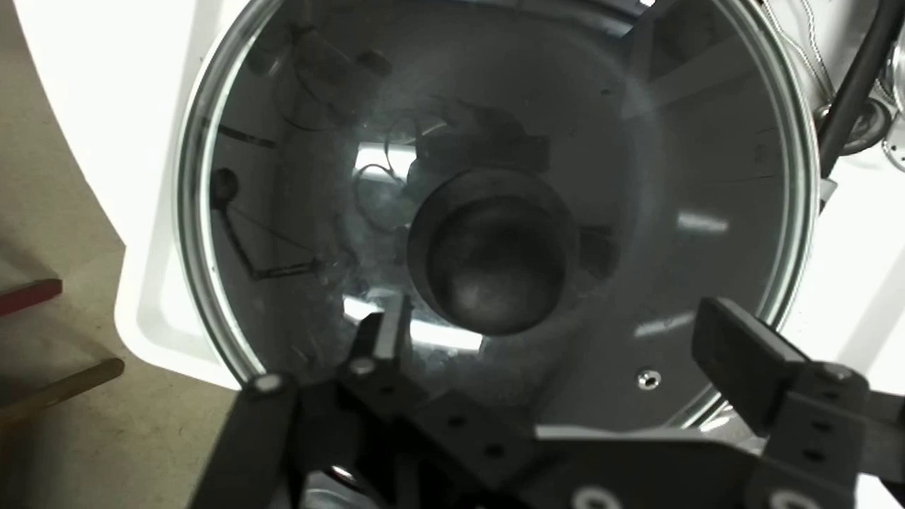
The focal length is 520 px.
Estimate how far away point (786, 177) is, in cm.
21.0
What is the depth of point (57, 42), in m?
0.307
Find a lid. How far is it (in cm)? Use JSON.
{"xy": [526, 161], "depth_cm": 30.4}
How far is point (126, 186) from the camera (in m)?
0.328
